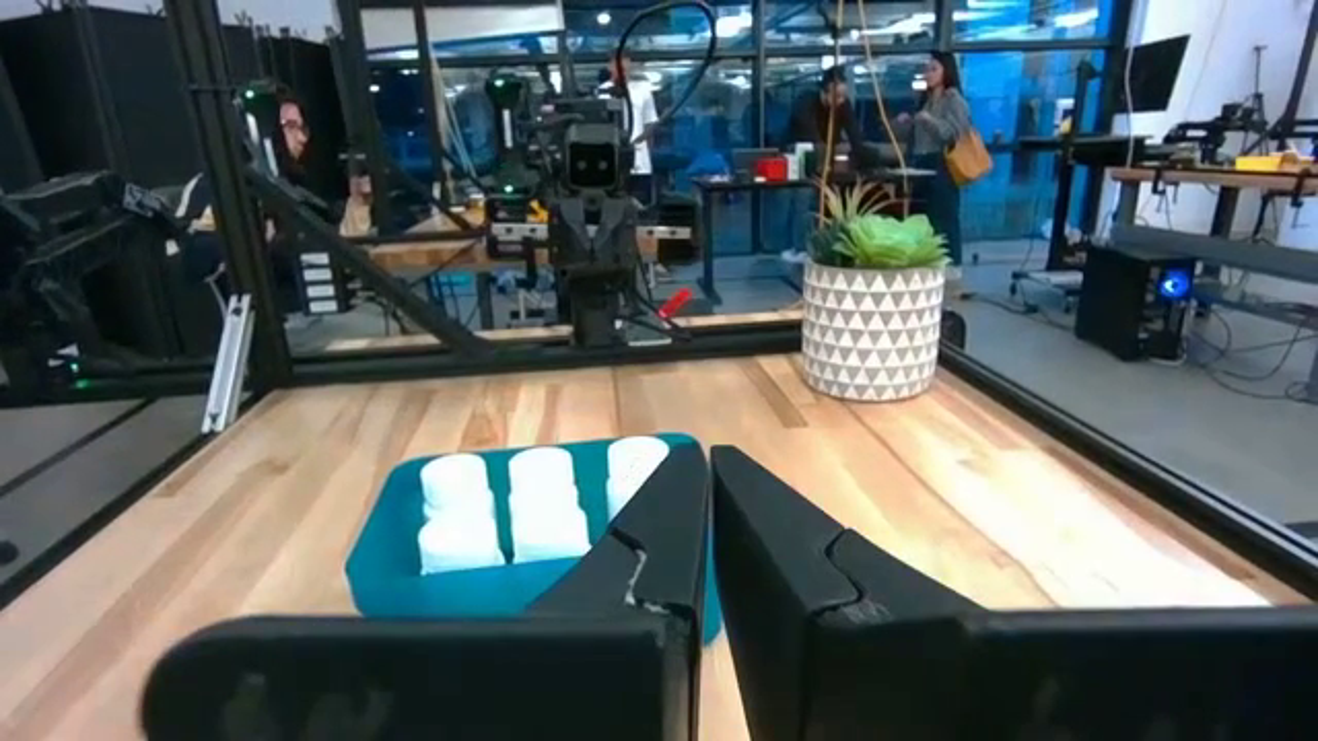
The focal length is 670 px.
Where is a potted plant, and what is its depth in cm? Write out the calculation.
Position in the image: (876, 260)
Opposite edges: (804, 286), (941, 299)
Size in the image = √((941 - 804)² + (299 - 286)²) = 138 px
Real size ≈ 12.5 cm
Depth = focal length × real size / size in the image = 670 × 12.5 / 138 = 60.7 cm
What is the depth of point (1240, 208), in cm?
317.5
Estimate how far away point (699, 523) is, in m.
0.08
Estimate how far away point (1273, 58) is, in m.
3.15
